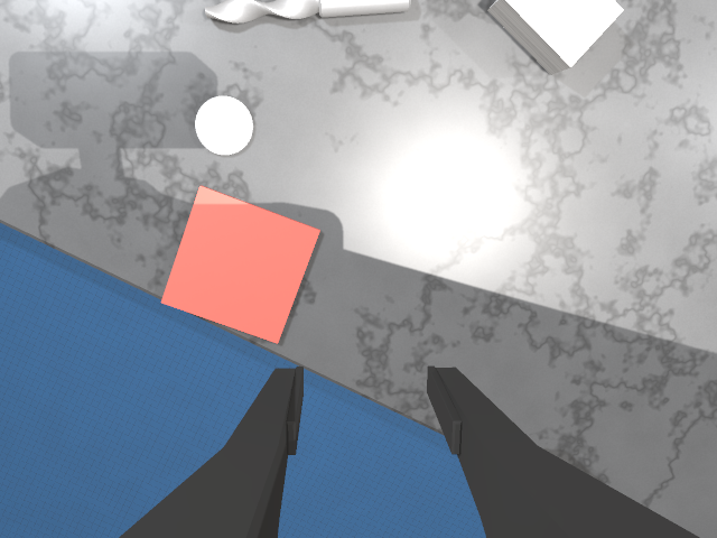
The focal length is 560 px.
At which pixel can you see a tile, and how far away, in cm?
(239, 265), 24.9 cm

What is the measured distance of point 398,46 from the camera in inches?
9.47

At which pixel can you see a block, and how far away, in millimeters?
[556, 27], 225 millimeters

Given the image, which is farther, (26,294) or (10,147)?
(26,294)

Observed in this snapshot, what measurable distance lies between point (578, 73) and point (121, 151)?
202 millimetres

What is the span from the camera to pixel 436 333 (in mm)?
265

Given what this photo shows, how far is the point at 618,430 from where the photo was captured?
281 mm

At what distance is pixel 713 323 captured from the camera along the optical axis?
27.4 centimetres

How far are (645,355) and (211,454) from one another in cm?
90.5

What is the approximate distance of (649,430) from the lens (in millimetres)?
282

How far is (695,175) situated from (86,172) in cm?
27.2

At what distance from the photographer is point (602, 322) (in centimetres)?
27.0

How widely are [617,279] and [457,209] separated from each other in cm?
8.3

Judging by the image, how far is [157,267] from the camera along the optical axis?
25.0 cm

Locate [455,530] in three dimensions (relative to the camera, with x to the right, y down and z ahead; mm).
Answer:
(185, 503, 1087)

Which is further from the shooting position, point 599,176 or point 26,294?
point 26,294

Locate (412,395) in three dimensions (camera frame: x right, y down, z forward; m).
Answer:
(0.026, 0.060, 0.270)

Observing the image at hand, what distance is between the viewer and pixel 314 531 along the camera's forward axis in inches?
42.00

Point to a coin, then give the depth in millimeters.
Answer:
(224, 126), 239 millimeters
